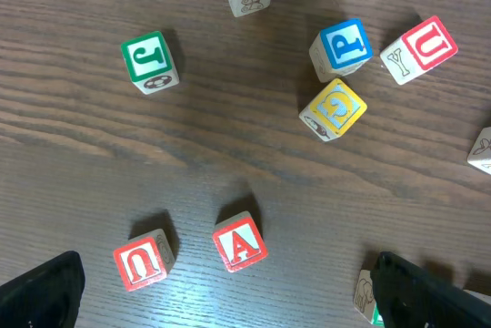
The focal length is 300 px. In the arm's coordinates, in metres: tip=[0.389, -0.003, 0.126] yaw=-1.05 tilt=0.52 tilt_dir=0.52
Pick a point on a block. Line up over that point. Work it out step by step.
Block: pixel (425, 46)
Spot straight below the gripper: (223, 223)
Gap right in the image ~ 0.139 m
Gap up in the image ~ 0.123 m
Image right, in the arm's axes = (cos(yaw), sin(yaw)) = (cos(-1.05), sin(-1.05)) = (0.498, -0.867)
Image up, in the arm's axes = (-sin(yaw), cos(yaw)) = (0.867, 0.498)
Move = gap right * image right + gap up * image up = 0.139 * (0.498, -0.867) + 0.123 * (0.867, 0.498) = (0.176, -0.059) m
Target = tip + move = (0.389, -0.003) + (0.176, -0.059) = (0.565, -0.062) m
Distance to move = sqrt(0.176**2 + (-0.059)**2) = 0.186 m
Lined up before the move (within 0.02 m)? 0.186 >= 0.02, so no
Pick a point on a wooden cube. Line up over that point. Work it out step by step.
Wooden cube: pixel (145, 258)
Spot straight below the gripper: (223, 223)
Gap right in the image ~ -0.052 m
Gap up in the image ~ -0.023 m
Image right, in the arm's axes = (cos(yaw), sin(yaw)) = (cos(-1.05), sin(-1.05)) = (0.498, -0.867)
Image up, in the arm's axes = (-sin(yaw), cos(yaw)) = (0.867, 0.498)
Move = gap right * image right + gap up * image up = -0.052 * (0.498, -0.867) + (-0.023) * (0.867, 0.498) = (-0.046, 0.034) m
Target = tip + move = (0.389, -0.003) + (-0.046, 0.034) = (0.343, 0.031) m
Distance to move = sqrt((-0.046)**2 + 0.034**2) = 0.057 m
Lined up before the move (within 0.02 m)? 0.057 >= 0.02, so no
